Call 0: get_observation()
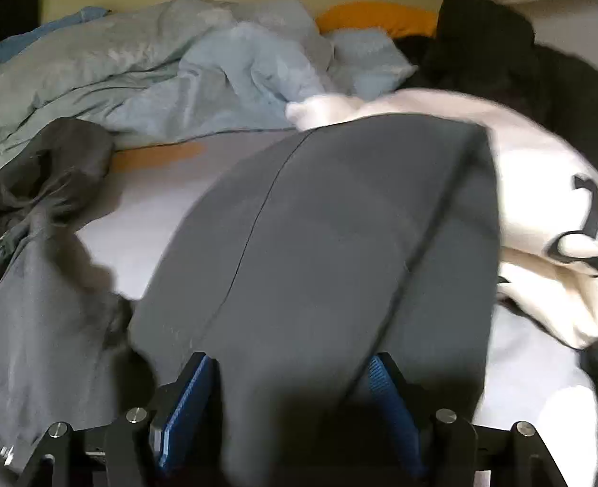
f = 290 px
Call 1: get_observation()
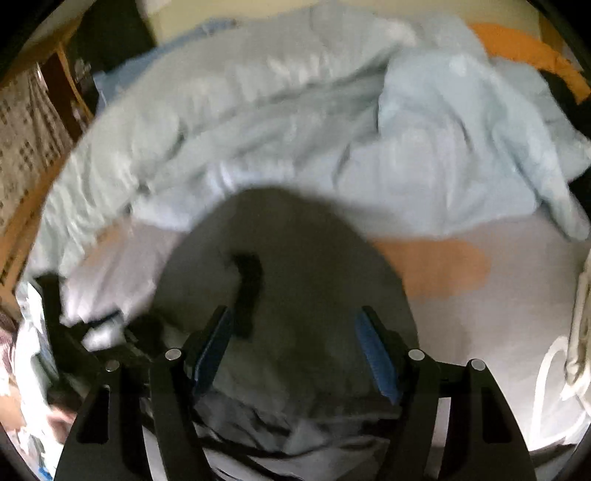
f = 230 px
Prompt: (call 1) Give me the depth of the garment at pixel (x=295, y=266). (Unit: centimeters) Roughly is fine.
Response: 18 centimeters

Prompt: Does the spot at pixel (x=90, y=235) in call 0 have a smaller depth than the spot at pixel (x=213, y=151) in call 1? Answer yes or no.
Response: yes

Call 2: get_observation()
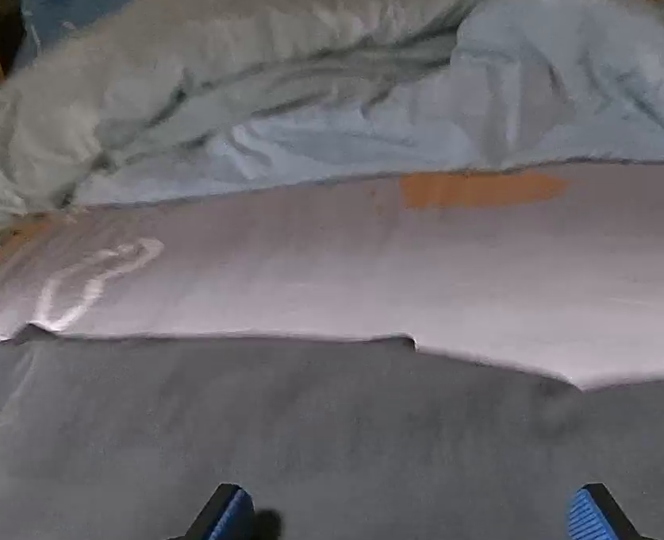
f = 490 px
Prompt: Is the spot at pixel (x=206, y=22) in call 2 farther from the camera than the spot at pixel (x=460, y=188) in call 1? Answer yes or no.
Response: yes

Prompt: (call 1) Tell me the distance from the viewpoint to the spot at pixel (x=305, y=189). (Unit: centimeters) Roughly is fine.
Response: 22 centimeters

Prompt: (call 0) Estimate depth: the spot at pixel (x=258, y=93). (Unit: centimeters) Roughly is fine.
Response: 40 centimeters

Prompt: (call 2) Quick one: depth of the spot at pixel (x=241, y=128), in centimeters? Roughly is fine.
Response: 50 centimeters

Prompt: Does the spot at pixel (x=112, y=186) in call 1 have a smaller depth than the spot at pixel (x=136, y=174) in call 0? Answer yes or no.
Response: no

